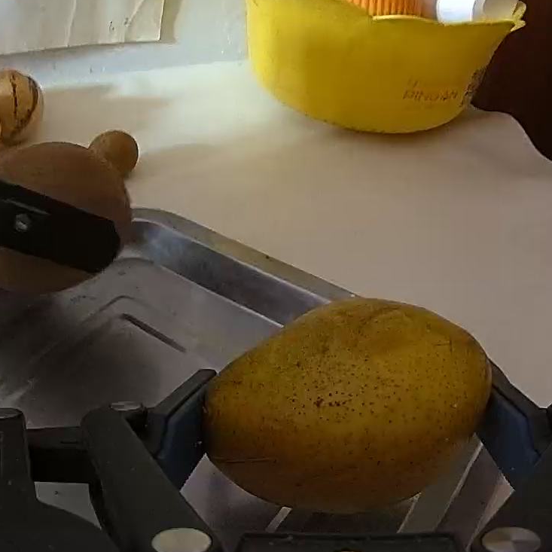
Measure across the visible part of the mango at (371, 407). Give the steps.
True size ≈ 5.8 cm
Endpoints: (207, 389), (481, 420)
Size in pixels = √((481 − 207)² + (420 − 389)²) = 276 px
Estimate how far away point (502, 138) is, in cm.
41.6
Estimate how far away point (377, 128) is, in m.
0.363
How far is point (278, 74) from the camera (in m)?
0.357
